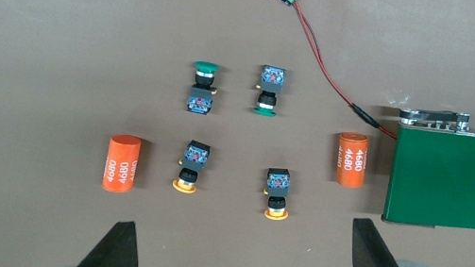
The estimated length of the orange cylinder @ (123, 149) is 8.9 centimeters.
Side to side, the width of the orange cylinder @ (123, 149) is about 4.5 centimeters.
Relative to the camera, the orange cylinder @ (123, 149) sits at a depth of 56.4 centimeters.
